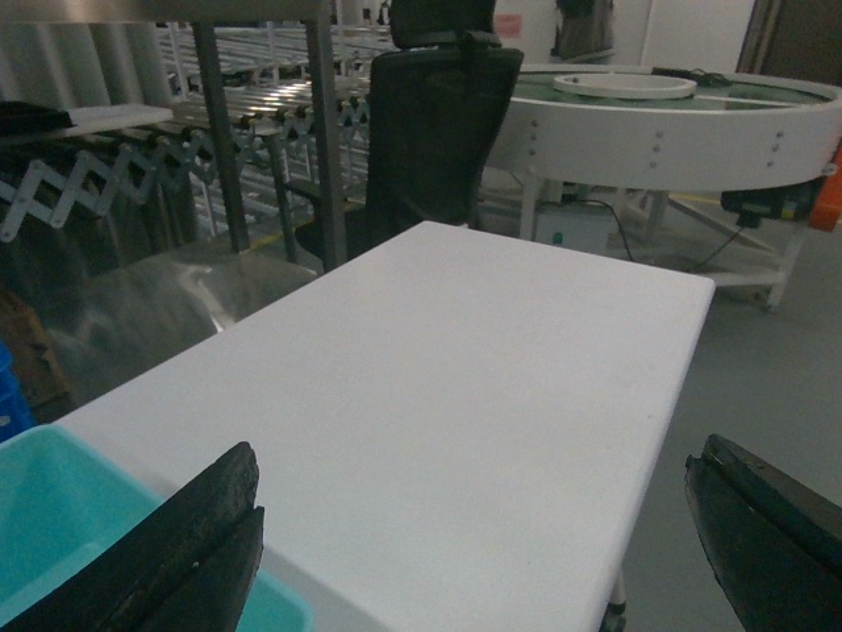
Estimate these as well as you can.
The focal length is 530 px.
- the blue box lateral offset from jaws: left: 242 mm
- the blue box distance along gripper axis: 161 mm
